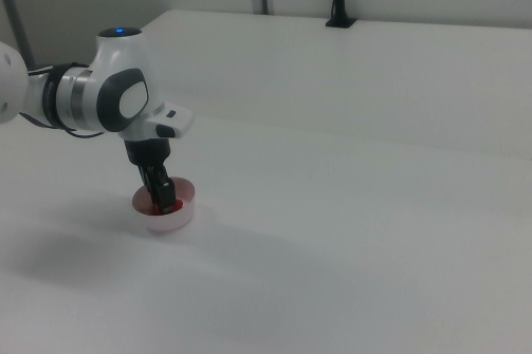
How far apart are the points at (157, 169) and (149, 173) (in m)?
0.027
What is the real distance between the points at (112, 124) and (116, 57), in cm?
10.2
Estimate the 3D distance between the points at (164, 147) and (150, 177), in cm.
6.3
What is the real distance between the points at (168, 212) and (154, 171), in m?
0.094
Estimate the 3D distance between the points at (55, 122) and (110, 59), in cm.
12.8
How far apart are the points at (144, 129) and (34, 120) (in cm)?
17.0
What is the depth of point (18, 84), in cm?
74.7
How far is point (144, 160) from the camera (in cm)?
108.5
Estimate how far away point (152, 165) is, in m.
1.092
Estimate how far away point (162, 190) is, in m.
1.087
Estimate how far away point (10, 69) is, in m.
0.734
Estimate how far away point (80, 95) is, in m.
0.933
